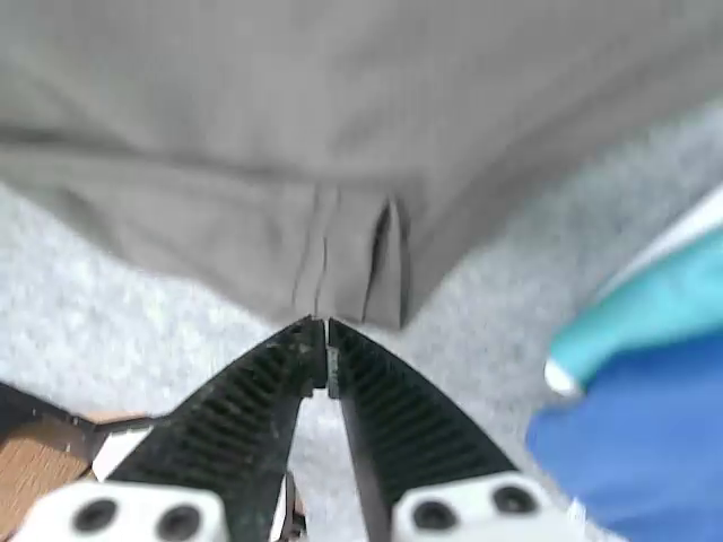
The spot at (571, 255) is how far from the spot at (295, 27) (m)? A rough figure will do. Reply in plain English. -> They're about 0.10 m apart.
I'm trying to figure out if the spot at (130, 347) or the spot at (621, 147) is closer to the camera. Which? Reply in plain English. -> Pretty sure it's the spot at (621, 147).
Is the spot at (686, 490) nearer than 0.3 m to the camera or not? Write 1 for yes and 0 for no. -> 1
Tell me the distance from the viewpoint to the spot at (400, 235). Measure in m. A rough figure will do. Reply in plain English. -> It's roughly 0.15 m from the lens.
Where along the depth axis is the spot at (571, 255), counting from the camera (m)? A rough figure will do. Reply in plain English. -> About 0.15 m from the camera.
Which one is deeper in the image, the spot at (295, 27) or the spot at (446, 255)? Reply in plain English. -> the spot at (446, 255)
